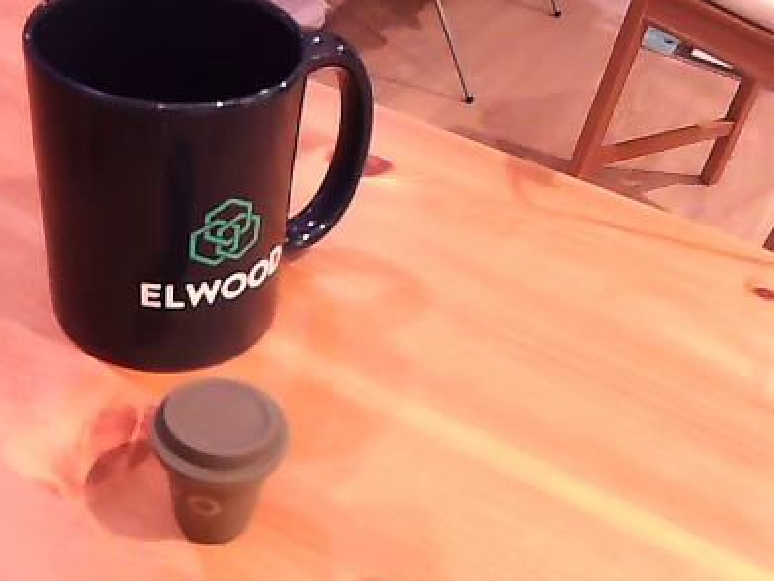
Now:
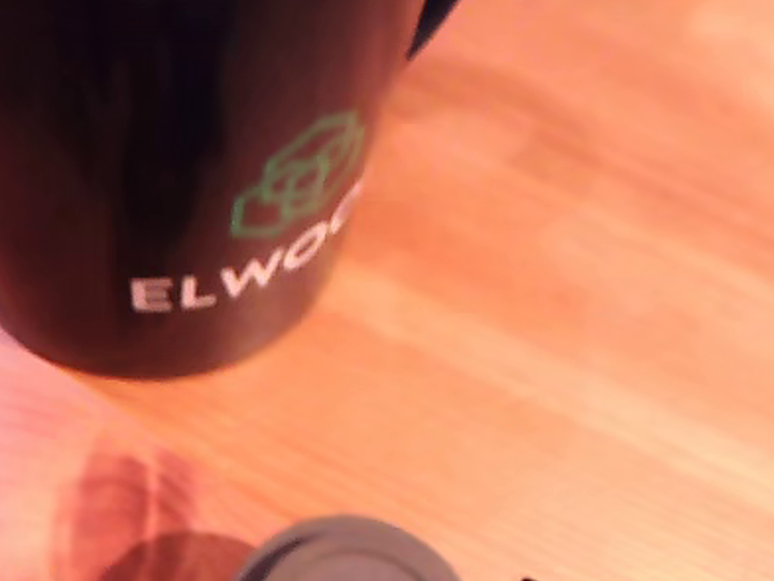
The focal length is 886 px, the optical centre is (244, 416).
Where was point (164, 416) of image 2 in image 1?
[153, 389]
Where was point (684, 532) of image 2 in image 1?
[455, 480]
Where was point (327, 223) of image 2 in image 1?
[246, 275]
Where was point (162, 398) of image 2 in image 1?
[153, 381]
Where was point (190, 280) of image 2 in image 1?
[170, 288]
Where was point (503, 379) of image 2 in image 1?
[356, 395]
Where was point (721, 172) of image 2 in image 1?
[508, 315]
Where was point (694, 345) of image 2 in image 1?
[477, 393]
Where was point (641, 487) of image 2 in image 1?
[432, 455]
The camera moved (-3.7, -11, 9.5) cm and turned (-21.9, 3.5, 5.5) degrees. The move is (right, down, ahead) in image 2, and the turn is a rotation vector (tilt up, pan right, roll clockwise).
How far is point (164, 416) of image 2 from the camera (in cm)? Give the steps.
Match in image 1: (153, 389)
Lens distortion: small
Corrected for the turn = (153, 389) rotated by (21.9, -3.5, -5.5) degrees = (67, 40)
Shift in y = 40 - 416 = -376 px
Pixels from centre = 40 - 416 = -376 px
Depth = (focal length * move down - pixels from centre * move ahead) / shift = (886 * (-11) - (-376) * 9.5) / (-376) = (-9746 - (-3572)) / (-376) = -6174 / (-376) = 16.4 cm
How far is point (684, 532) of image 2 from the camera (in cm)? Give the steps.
Match in image 1: (455, 480)
Lens distortion: small
Corrected for the turn = (455, 480) rotated by (21.9, -3.5, -5.5) degrees = (396, 115)
Shift in y = 115 - 532 = -417 px
Pixels from centre = 115 - 416 = -301 px
Depth = (focal length * move down - pixels from centre * move ahead) / shift = (886 * (-11) - (-301) * 9.5) / (-417) = (-9746 - (-2859.5)) / (-417) = -6886.5 / (-417) = 16.5 cm
